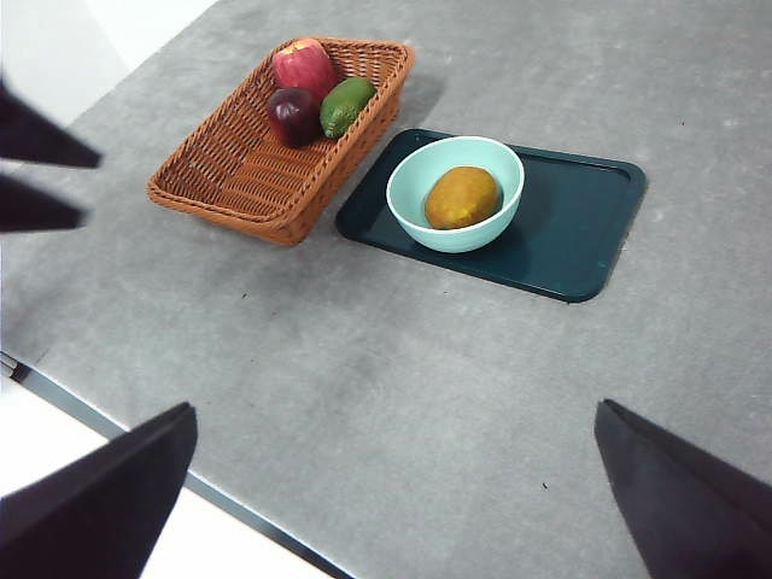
Q1. How is the orange fruit positioned relative to the camera? Give its x, y, z in centimeters, where the axes are x right, y down, z forward.
A1. (5.8, -8.0, 47.8)

